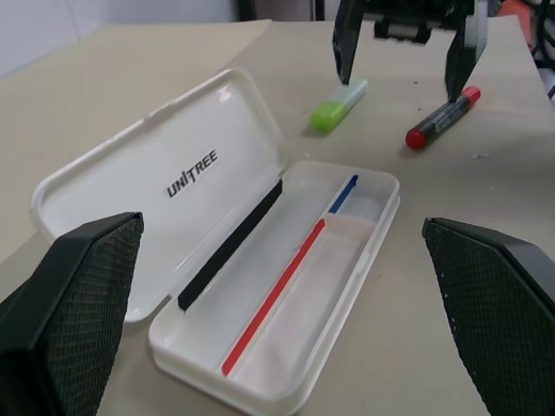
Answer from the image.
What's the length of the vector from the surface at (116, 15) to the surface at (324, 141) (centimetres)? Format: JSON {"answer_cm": 66.6}
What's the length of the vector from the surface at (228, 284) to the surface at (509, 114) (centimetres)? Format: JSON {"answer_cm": 33.2}
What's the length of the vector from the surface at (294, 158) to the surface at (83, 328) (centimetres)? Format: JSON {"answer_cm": 31.6}
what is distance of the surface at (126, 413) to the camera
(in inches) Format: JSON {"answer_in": 7.7}
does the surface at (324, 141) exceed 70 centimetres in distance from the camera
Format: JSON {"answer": false}
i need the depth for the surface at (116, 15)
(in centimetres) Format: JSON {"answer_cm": 83.8}
